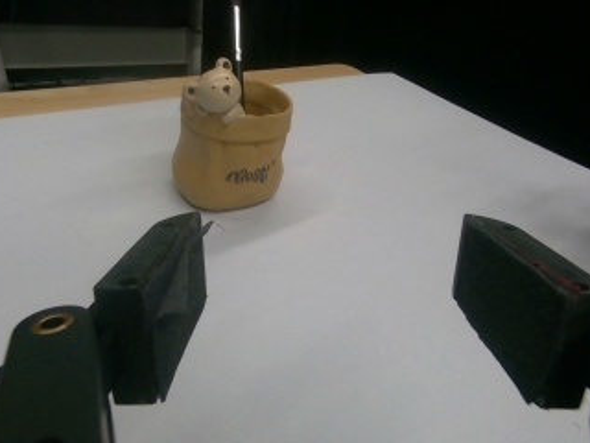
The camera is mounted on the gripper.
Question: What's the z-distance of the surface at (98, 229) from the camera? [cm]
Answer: 25.8 centimetres, roughly.

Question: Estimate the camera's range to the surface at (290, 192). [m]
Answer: That's 0.337 metres.

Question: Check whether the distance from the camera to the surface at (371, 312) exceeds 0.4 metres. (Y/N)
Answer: N

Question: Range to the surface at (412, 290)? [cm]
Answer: Roughly 27.6 centimetres from the viewpoint.

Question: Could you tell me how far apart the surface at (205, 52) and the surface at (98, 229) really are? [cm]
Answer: ~211.9 centimetres

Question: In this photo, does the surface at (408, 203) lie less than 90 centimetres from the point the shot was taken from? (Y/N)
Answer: Y

